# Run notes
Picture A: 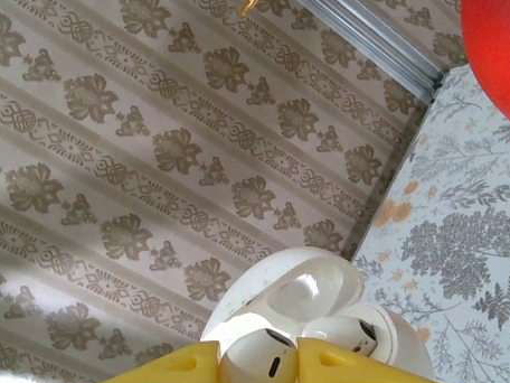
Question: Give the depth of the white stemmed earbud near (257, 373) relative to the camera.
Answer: 80 millimetres

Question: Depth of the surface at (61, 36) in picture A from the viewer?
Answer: 581 millimetres

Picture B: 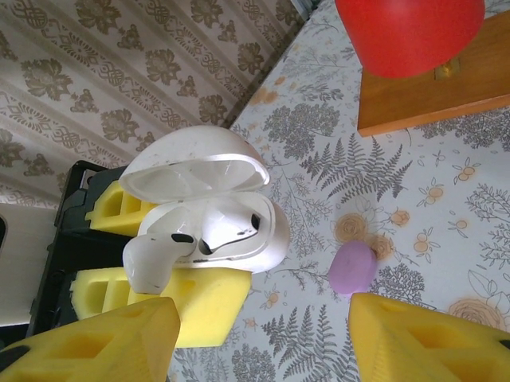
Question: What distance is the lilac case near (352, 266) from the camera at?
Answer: 320 millimetres

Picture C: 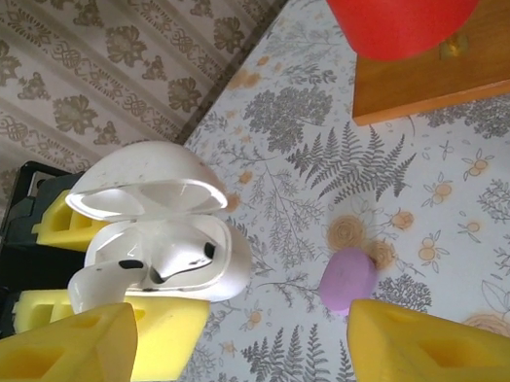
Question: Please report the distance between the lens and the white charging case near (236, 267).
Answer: 100 millimetres

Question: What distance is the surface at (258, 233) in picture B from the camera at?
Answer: 85 millimetres

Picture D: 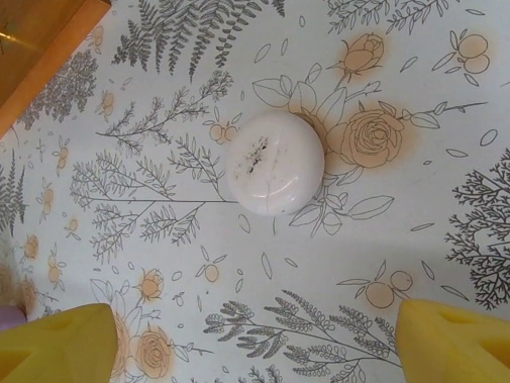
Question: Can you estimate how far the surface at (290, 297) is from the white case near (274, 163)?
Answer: 64 millimetres

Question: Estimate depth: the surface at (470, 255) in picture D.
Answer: 150 millimetres

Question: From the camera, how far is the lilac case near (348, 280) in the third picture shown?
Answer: 338 millimetres

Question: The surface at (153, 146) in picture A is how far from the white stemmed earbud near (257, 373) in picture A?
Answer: 570 millimetres

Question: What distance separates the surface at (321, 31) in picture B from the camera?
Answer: 593 millimetres

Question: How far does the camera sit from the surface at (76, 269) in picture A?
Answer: 594 millimetres

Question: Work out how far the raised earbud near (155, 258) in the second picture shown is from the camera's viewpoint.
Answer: 86 millimetres

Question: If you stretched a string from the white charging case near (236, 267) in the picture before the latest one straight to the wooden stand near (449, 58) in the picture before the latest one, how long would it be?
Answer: 383 millimetres

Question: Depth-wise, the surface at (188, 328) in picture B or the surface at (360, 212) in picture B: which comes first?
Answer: the surface at (188, 328) in picture B

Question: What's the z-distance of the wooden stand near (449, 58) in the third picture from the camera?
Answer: 386 millimetres

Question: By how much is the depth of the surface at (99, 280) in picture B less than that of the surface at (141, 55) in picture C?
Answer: 521 millimetres

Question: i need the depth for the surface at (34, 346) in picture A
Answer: 579 millimetres

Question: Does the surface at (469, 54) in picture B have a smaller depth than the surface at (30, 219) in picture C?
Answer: no

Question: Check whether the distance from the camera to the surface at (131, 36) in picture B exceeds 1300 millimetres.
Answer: no

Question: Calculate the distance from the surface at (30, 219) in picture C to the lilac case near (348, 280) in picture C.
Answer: 268 millimetres

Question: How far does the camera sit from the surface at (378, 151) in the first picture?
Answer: 737 millimetres

